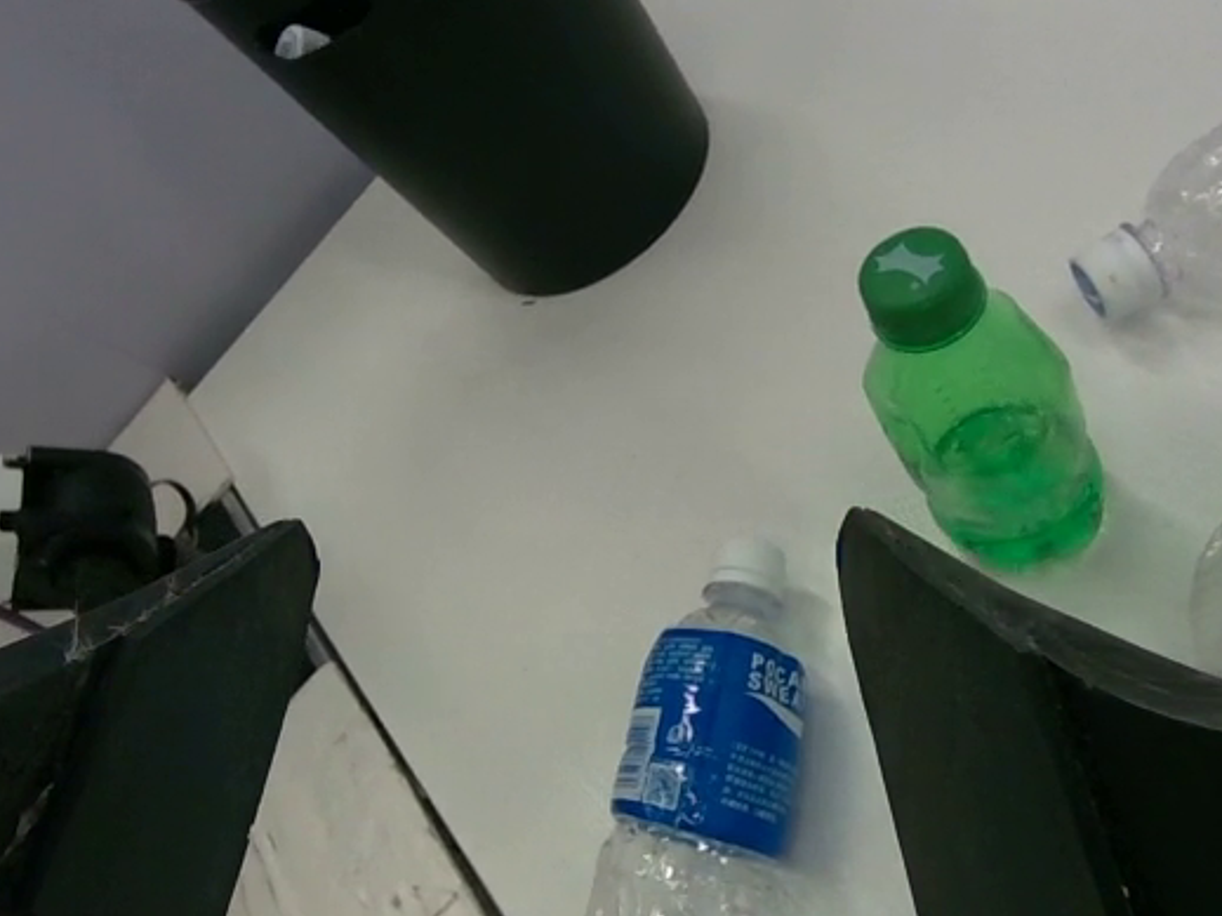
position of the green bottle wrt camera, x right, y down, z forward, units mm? (100, -9, 257)
